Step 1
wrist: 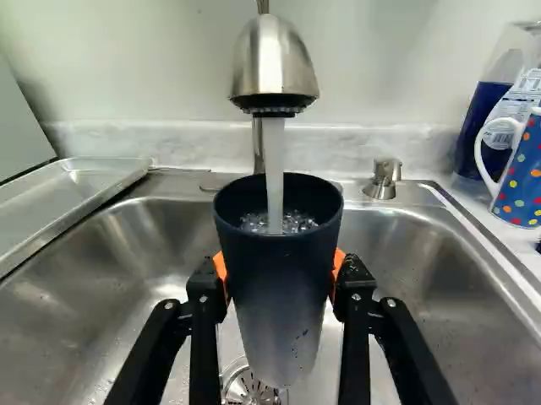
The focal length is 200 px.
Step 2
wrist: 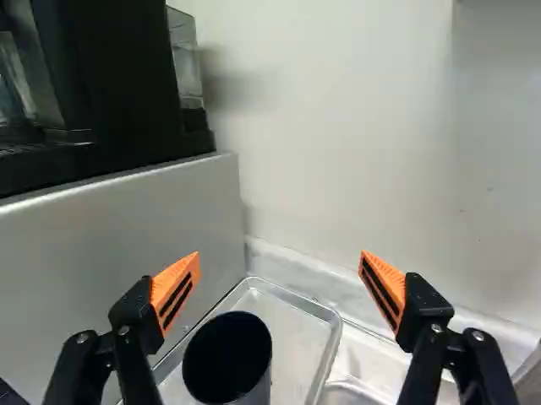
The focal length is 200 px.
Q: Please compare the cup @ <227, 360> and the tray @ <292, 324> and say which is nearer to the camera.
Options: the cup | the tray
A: the cup
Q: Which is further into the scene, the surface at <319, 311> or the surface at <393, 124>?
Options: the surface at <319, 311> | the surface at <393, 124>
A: the surface at <319, 311>
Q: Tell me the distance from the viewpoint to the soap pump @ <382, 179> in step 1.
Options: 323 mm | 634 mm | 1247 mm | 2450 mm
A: 323 mm
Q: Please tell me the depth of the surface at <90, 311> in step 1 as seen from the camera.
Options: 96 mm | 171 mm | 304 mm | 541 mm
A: 304 mm
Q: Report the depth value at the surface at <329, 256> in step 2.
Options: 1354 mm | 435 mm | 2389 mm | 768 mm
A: 435 mm
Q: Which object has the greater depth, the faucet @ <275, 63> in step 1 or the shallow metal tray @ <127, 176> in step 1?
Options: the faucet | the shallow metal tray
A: the shallow metal tray
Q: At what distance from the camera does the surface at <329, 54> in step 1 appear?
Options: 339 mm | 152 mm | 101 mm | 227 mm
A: 339 mm
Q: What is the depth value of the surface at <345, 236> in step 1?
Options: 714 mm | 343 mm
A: 343 mm
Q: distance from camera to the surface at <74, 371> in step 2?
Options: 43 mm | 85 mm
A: 85 mm
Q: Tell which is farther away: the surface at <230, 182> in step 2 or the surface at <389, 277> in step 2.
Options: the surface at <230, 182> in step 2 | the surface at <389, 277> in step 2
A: the surface at <230, 182> in step 2
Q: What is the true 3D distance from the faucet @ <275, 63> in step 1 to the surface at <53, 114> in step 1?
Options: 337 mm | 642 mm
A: 642 mm
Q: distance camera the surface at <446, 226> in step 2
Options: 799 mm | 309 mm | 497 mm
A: 309 mm
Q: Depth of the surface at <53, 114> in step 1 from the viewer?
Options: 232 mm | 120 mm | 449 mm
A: 449 mm
